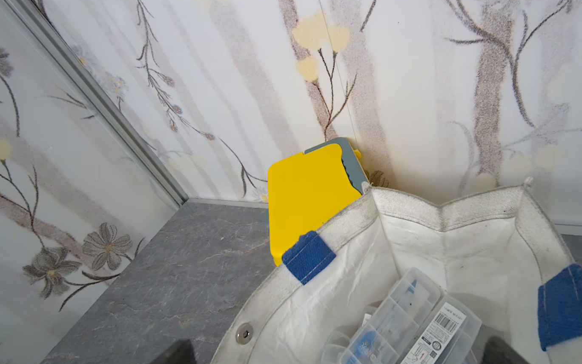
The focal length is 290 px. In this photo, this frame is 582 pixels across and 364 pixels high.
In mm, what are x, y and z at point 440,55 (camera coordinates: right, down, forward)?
(203, -160, 370)

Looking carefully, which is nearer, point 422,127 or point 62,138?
point 422,127

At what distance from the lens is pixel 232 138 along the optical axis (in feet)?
2.205

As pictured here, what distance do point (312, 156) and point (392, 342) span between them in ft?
1.008

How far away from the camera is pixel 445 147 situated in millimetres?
445

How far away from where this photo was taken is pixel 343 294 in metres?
0.285

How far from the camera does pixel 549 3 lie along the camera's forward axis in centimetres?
28.7

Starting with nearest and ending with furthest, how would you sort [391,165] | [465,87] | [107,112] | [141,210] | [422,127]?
[465,87] < [422,127] < [391,165] < [107,112] < [141,210]

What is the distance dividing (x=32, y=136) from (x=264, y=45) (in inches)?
21.25

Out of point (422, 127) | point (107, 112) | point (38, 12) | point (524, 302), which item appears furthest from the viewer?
point (107, 112)

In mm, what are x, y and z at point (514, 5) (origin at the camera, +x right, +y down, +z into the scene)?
(256, -189, 303)

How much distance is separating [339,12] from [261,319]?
37.5 centimetres

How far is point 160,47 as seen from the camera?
595 millimetres

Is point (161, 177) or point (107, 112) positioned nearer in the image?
point (107, 112)

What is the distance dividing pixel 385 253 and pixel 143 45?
585 millimetres

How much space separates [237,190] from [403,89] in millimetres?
506

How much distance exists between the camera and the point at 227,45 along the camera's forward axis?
52.2 centimetres

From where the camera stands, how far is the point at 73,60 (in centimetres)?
72.0

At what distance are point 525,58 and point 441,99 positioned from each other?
108 mm

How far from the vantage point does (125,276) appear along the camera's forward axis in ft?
2.455

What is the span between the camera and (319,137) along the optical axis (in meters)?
0.557

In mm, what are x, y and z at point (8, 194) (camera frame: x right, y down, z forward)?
(-553, 26, 660)

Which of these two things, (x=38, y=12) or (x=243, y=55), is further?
(x=38, y=12)
